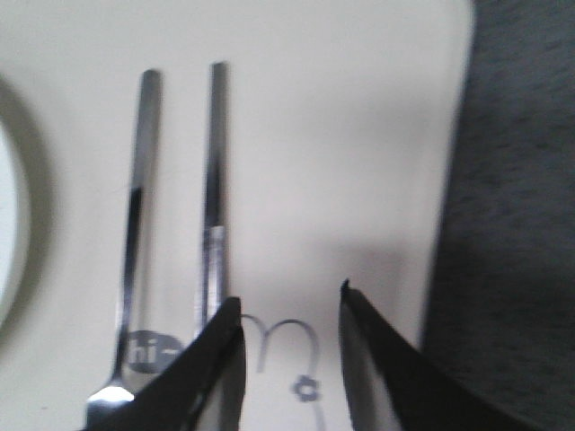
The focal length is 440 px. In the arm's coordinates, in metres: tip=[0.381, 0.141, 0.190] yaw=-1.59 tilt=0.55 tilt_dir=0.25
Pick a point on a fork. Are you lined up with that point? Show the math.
Fork: pixel (114, 394)
Where the gripper would land: (323, 308)
Gap right in the picture ≈ -0.092 m
Gap up in the picture ≈ -0.036 m
Picture right, in the arm's axes = (cos(yaw), sin(yaw)) = (cos(-1.59), sin(-1.59)) = (-0.019, -1.000)
Picture up, in the arm's axes = (-sin(yaw), cos(yaw)) = (1.000, -0.019)
Move = gap right · picture right + gap up · picture up = -0.092 · (-0.019, -1.000) + (-0.036) · (1.000, -0.019) = (-0.034, 0.093) m
Goal = tip + move = (0.381, 0.141) + (-0.034, 0.093) = (0.347, 0.234) m
Length of the move = √((-0.034)² + 0.093²) = 0.099 m
Lined up (within 0.02 m)? 0.099 ≥ 0.02, so no
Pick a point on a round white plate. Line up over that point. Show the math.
Round white plate: pixel (14, 228)
Where the gripper would land: (323, 308)
Gap right in the picture ≈ -0.126 m
Gap up in the picture ≈ 0.036 m
Picture right, in the arm's axes = (cos(yaw), sin(yaw)) = (cos(-1.59), sin(-1.59)) = (-0.019, -1.000)
Picture up, in the arm's axes = (-sin(yaw), cos(yaw)) = (1.000, -0.019)
Move = gap right · picture right + gap up · picture up = -0.126 · (-0.019, -1.000) + 0.036 · (1.000, -0.019) = (0.038, 0.125) m
Goal = tip + move = (0.381, 0.141) + (0.038, 0.125) = (0.419, 0.266) m
Length of the move = √(0.038² + 0.125²) = 0.131 m
Lined up already (within 0.02 m)? 0.131 ≥ 0.02, so no
